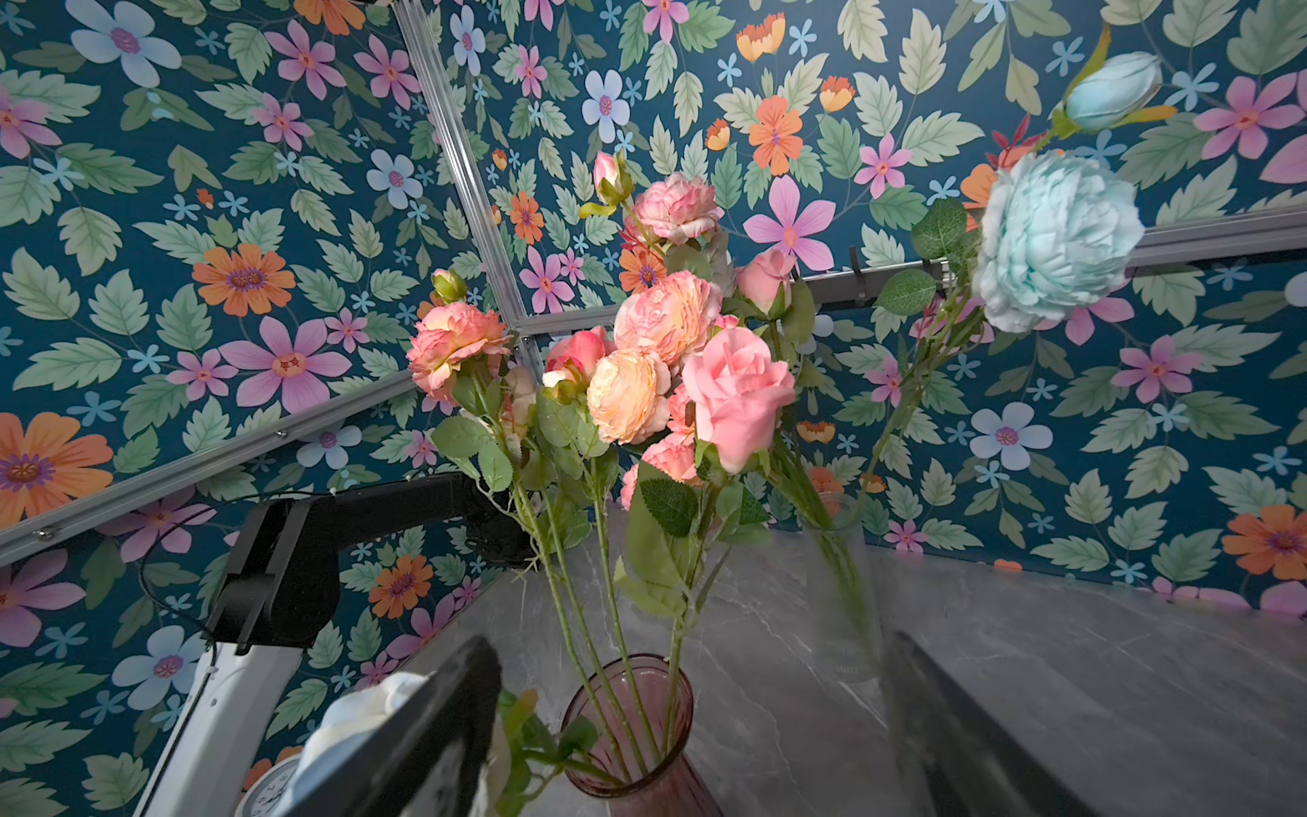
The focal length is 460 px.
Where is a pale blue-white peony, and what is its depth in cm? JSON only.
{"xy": [1059, 228], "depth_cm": 20.5}
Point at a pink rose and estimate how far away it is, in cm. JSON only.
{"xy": [742, 387], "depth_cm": 20.8}
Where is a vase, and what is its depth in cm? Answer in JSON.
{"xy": [660, 787], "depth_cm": 29.5}
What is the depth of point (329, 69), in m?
0.704
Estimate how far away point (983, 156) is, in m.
0.484
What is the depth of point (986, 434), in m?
0.602
